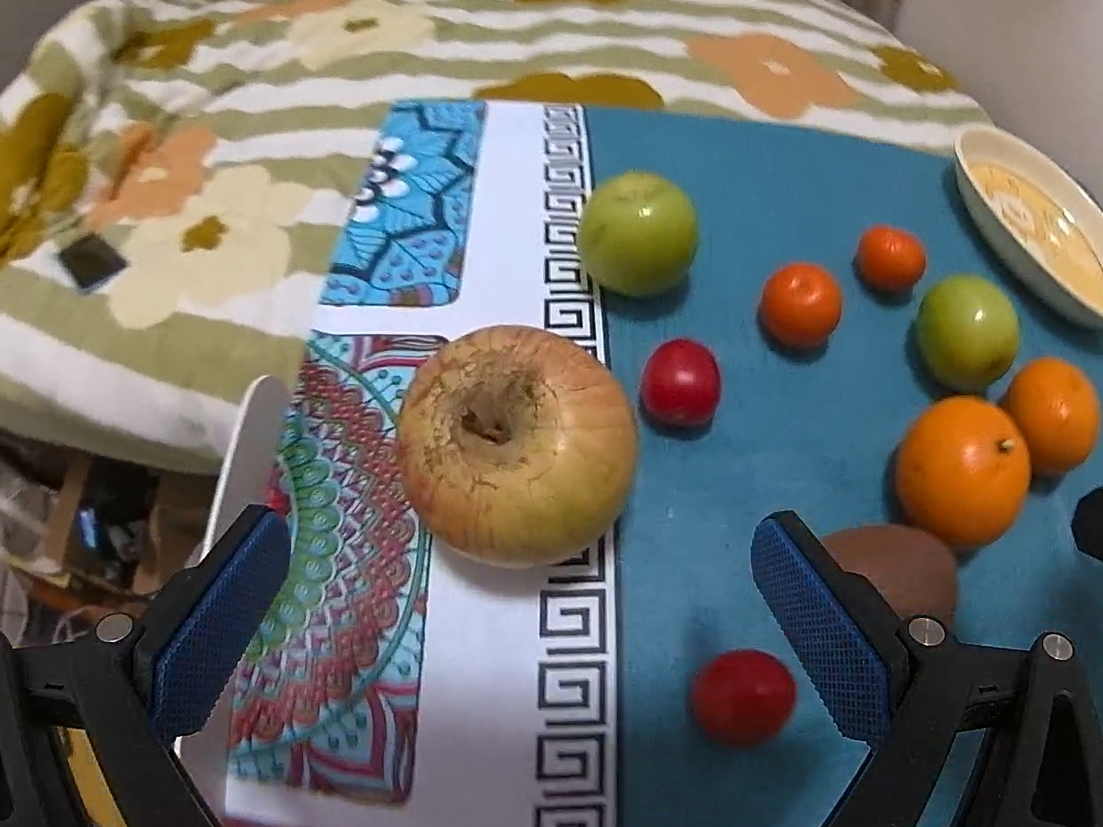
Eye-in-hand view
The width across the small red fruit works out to 0.030 m.
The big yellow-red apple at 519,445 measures 0.066 m across.
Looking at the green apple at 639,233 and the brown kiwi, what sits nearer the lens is the brown kiwi.
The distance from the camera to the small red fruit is 0.191 m.
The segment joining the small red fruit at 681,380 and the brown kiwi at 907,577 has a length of 0.106 m.
